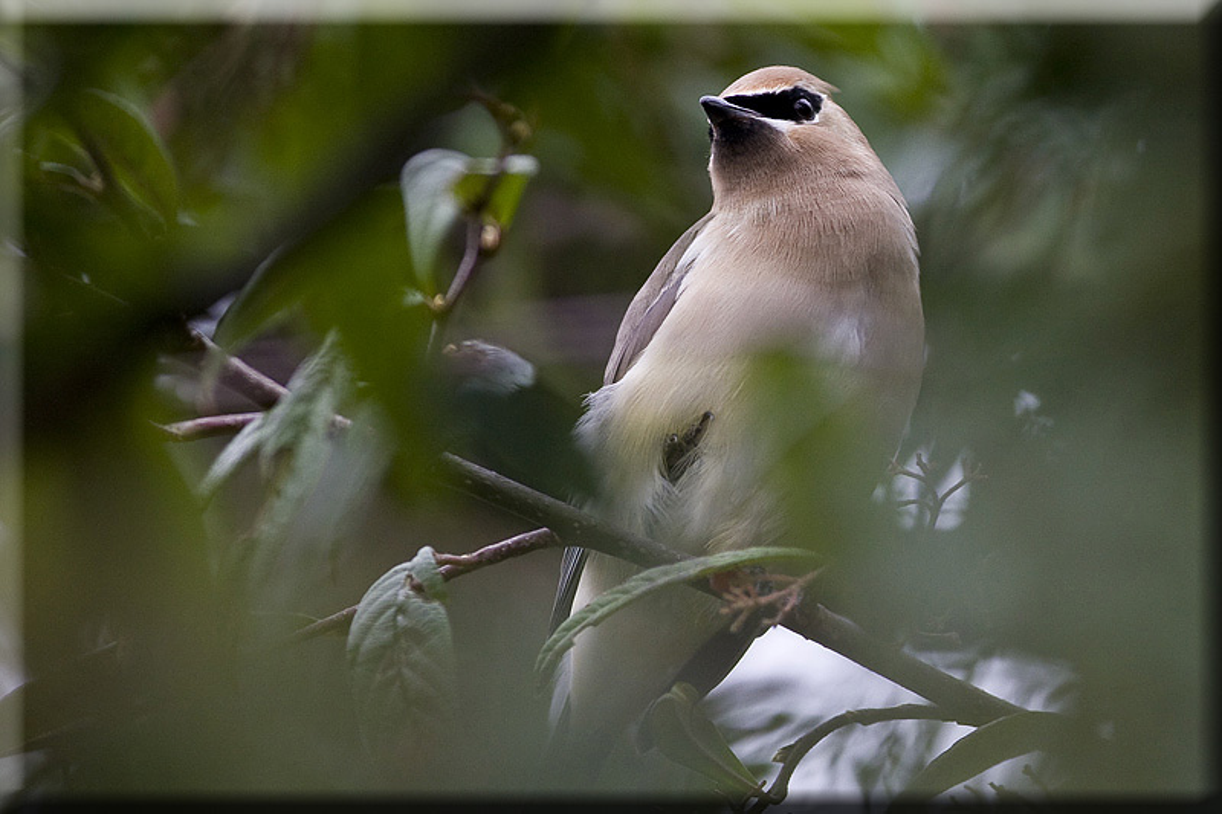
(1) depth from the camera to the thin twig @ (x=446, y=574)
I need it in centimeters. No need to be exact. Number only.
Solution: 32
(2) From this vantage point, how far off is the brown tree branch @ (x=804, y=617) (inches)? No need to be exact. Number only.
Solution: 13
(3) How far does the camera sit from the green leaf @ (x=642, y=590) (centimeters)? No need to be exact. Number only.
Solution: 29
